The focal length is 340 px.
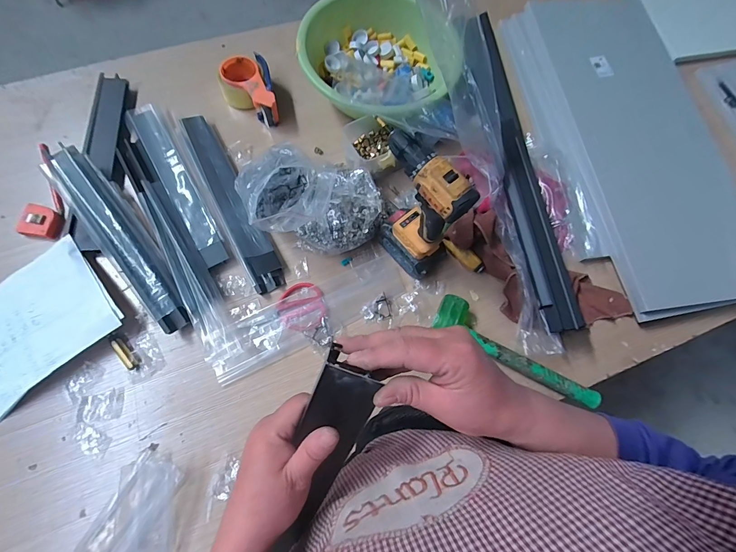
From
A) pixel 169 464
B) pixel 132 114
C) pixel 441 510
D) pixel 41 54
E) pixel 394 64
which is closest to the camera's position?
pixel 441 510

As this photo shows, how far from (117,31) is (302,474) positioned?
8.441 feet

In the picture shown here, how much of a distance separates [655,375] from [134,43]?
121.10 inches

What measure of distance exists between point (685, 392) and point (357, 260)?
65.25 inches

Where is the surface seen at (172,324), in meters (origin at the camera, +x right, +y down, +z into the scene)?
(-0.344, 0.085, 0.599)

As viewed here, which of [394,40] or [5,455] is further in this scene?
[394,40]

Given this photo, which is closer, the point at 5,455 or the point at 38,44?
the point at 5,455

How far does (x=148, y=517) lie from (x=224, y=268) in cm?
40.8

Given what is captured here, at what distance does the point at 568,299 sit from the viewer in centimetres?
59.4

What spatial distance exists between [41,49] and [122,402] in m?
2.196

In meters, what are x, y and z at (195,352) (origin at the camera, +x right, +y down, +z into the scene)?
(-0.312, 0.138, 0.614)

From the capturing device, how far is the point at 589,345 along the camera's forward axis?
67.2 centimetres

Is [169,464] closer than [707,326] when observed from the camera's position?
Yes

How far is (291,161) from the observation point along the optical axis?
0.544 meters

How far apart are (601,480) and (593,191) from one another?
0.682 meters

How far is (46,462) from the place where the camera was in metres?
0.556

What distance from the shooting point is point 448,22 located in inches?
19.95

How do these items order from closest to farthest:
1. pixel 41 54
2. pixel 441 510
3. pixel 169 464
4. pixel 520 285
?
1. pixel 441 510
2. pixel 169 464
3. pixel 520 285
4. pixel 41 54

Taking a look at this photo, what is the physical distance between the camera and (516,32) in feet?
2.926

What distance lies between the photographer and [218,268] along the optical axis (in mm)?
649

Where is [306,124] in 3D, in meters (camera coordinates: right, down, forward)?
(-0.139, -0.342, 0.770)

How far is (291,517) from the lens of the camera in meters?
0.271

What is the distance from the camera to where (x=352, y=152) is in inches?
26.60
